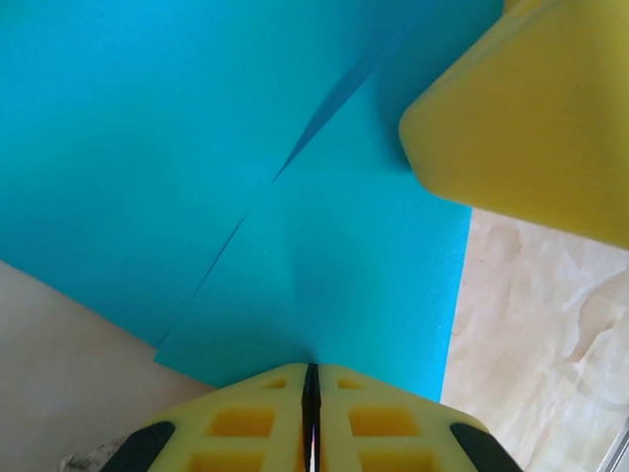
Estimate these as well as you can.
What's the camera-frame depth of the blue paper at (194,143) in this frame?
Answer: Approximately 0.073 meters.
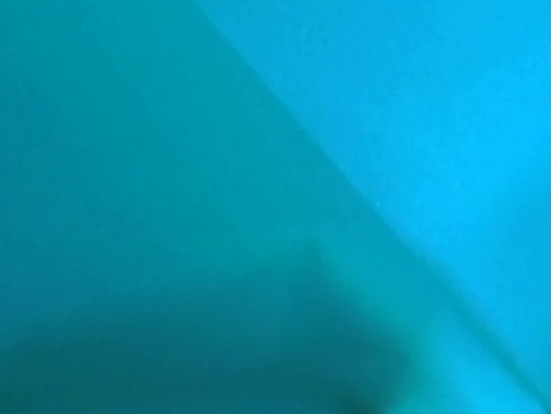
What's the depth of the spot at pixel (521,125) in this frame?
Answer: Approximately 0.098 meters.
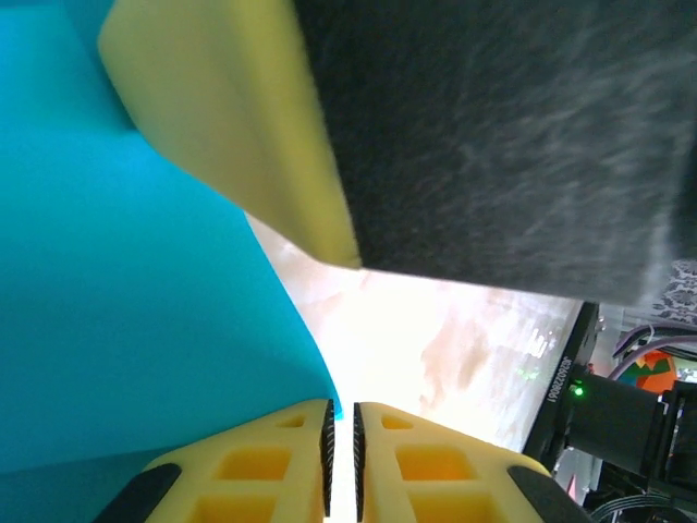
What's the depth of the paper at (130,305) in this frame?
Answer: Approximately 0.062 meters.
